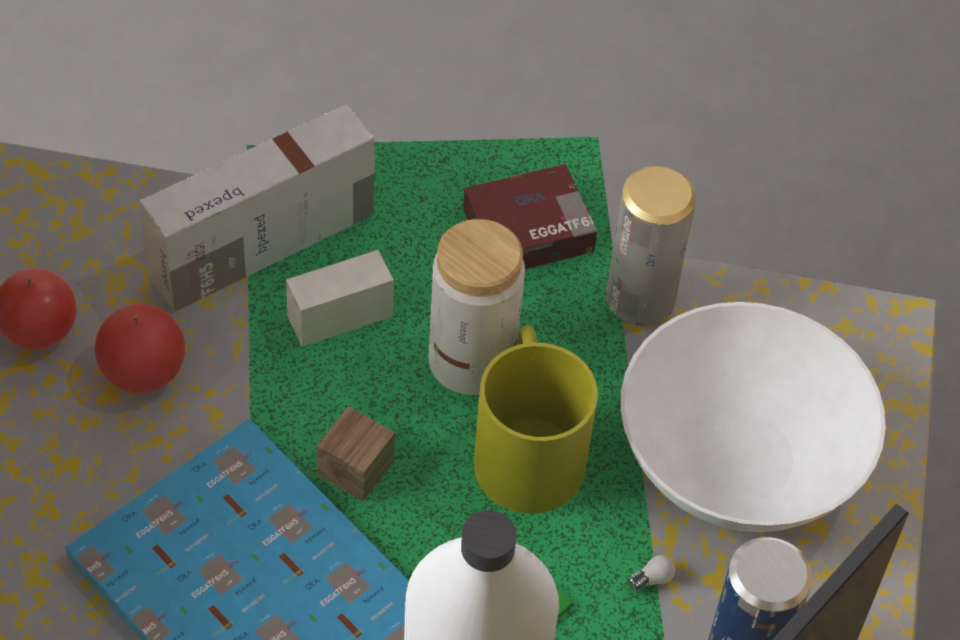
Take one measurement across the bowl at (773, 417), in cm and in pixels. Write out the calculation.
Physical span ≈ 18.5 cm
Opposite edges: (622, 417), (884, 417)
Apparent span = 884 − 622 = 262 px
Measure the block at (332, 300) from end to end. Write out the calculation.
Physical span ≈ 8.2 cm
Opposite edges: (288, 315), (393, 280)
Apparent span = √((393 − 288)² + (315 − 280)²) = 111 px
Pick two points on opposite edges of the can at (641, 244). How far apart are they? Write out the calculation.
Physical span ≈ 5.2 cm
Opposite edges: (614, 240), (685, 252)
Apparent span = √((685 − 614)² + (252 − 240)²) = 72 px
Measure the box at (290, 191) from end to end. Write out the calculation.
Physical span ≈ 18.8 cm
Opposite edges: (147, 261), (374, 150)
Apparent span = √((374 − 147)² + (261 − 150)²) = 253 px
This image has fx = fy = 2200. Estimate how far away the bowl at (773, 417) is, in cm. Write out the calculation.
Depth = focal length × physical span / apparent span = 2200 × 18.5 / 262 = 155.3 cm
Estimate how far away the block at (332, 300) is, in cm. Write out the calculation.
Depth = focal length × physical span / apparent span = 2200 × 8.2 / 111 = 162.5 cm
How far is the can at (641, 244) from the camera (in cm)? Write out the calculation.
Depth = focal length × physical span / apparent span = 2200 × 5.2 / 72 = 158.9 cm
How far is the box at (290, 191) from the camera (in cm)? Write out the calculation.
Depth = focal length × physical span / apparent span = 2200 × 18.8 / 253 = 163.5 cm
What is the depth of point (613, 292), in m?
1.650
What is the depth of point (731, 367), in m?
1.624
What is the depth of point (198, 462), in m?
1.560
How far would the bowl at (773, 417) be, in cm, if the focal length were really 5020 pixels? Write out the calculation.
Depth = focal length × physical span / apparent span = 5020 × 18.5 / 262 = 354.5 cm
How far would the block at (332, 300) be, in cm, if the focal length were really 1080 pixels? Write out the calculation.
Depth = focal length × physical span / apparent span = 1080 × 8.2 / 111 = 79.8 cm
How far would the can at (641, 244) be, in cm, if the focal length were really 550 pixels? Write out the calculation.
Depth = focal length × physical span / apparent span = 550 × 5.2 / 72 = 39.7 cm
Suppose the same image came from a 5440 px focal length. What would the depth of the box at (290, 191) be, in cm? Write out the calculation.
Depth = focal length × physical span / apparent span = 5440 × 18.8 / 253 = 404.2 cm
